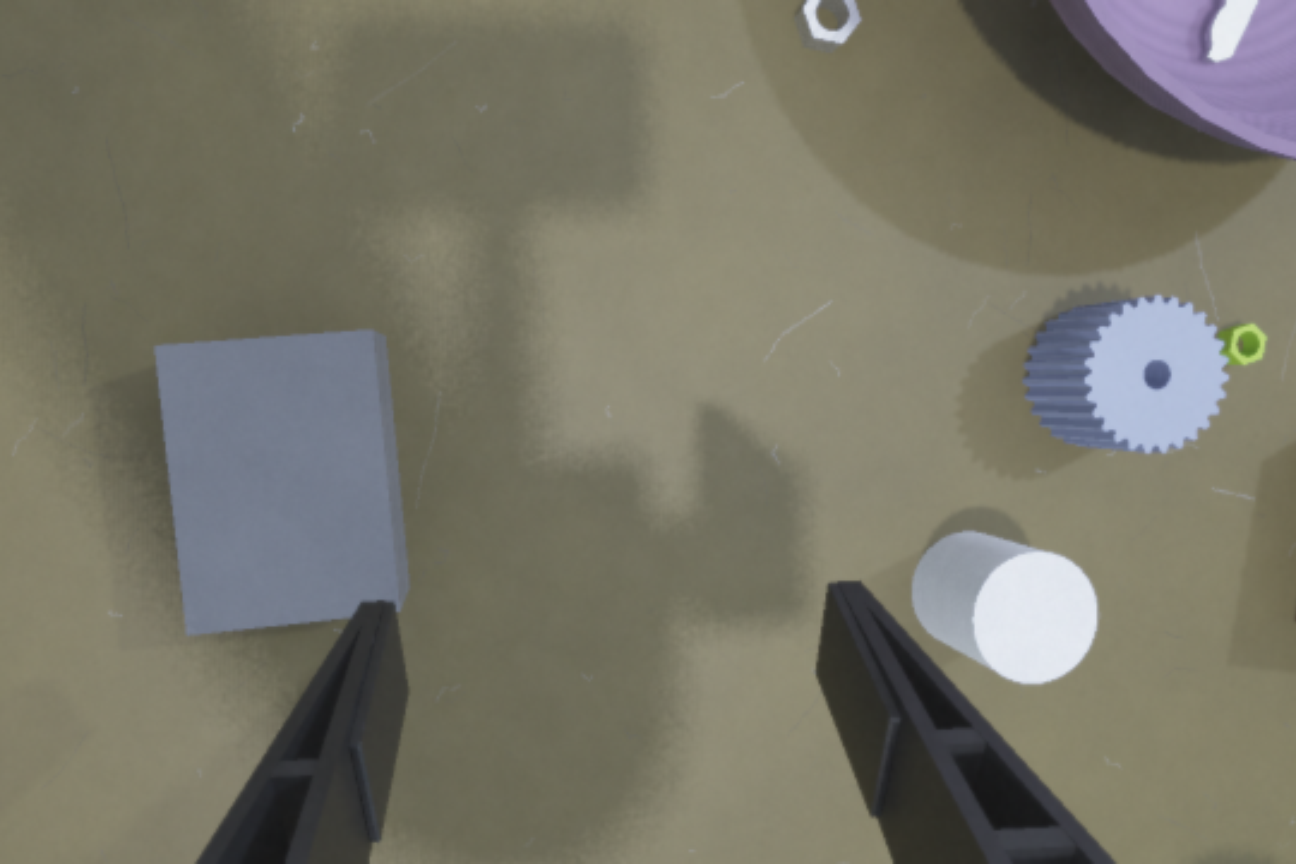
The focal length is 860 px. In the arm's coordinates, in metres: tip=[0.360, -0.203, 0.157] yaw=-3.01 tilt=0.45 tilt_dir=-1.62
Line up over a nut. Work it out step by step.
Nut: pixel (819, 34)
Going straight down, the gripper lands at: (560, 534)
Gap right in the image ≈ 0.066 m
Gap up in the image ≈ 0.120 m
Image right, in the arm's axes = (cos(yaw), sin(yaw)) = (cos(-3.01), sin(-3.01)) = (-0.991, -0.131)
Image up, in the arm's axes = (-sin(yaw), cos(yaw)) = (0.131, -0.991)
Move = gap right × image right + gap up × image up = 0.066 × (-0.991, -0.131) + 0.120 × (0.131, -0.991) = (-0.050, -0.128) m
Goal = tip + move = (0.360, -0.203) + (-0.050, -0.128) = (0.310, -0.331) m
Length of the move = √((-0.050)² + (-0.128)²) = 0.137 m
Lined up before the move (within 0.02 m)? 0.137 ≥ 0.02, so no
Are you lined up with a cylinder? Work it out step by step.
Cylinder: pixel (1006, 606)
Going straight down, the gripper lands at: (560, 534)
Gap right in the image ≈ 0.101 m
Gap up in the image ≈ -0.017 m
Image right, in the arm's axes = (cos(yaw), sin(yaw)) = (cos(-3.01), sin(-3.01)) = (-0.991, -0.131)
Image up, in the arm's axes = (-sin(yaw), cos(yaw)) = (0.131, -0.991)
Move = gap right × image right + gap up × image up = 0.101 × (-0.991, -0.131) + (-0.017) × (0.131, -0.991) = (-0.102, 0.004) m
Goal = tip + move = (0.360, -0.203) + (-0.102, 0.004) = (0.258, -0.199) m
Length of the move = √((-0.102)² + 0.004²) = 0.102 m
Lined up (within 0.02 m)? 0.102 ≥ 0.02, so no
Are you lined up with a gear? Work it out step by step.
Gear: pixel (1126, 375)
Going straight down, the gripper lands at: (560, 534)
Gap right in the image ≈ 0.135 m
Gap up in the image ≈ 0.036 m
Image right, in the arm's axes = (cos(yaw), sin(yaw)) = (cos(-3.01), sin(-3.01)) = (-0.991, -0.131)
Image up, in the arm's axes = (-sin(yaw), cos(yaw)) = (0.131, -0.991)
Move = gap right × image right + gap up × image up = 0.135 × (-0.991, -0.131) + 0.036 × (0.131, -0.991) = (-0.129, -0.053) m
Goal = tip + move = (0.360, -0.203) + (-0.129, -0.053) = (0.231, -0.256) m
Length of the move = √((-0.129)² + (-0.053)²) = 0.139 m
Lined up (within 0.02 m)? 0.139 ≥ 0.02, so no
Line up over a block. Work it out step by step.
Block: pixel (282, 478)
Going straight down, the gripper lands at: (560, 534)
Gap right in the image ≈ -0.061 m
Gap up in the image ≈ 0.019 m
Image right, in the arm's axes = (cos(yaw), sin(yaw)) = (cos(-3.01), sin(-3.01)) = (-0.991, -0.131)
Image up, in the arm's axes = (-sin(yaw), cos(yaw)) = (0.131, -0.991)
Move = gap right × image right + gap up × image up = -0.061 × (-0.991, -0.131) + 0.019 × (0.131, -0.991) = (0.063, -0.011) m
Goal = tip + move = (0.360, -0.203) + (0.063, -0.011) = (0.423, -0.214) m
Length of the move = √(0.063² + (-0.011)²) = 0.064 m
Lined up before the move (within 0.02 m)? 0.064 ≥ 0.02, so no
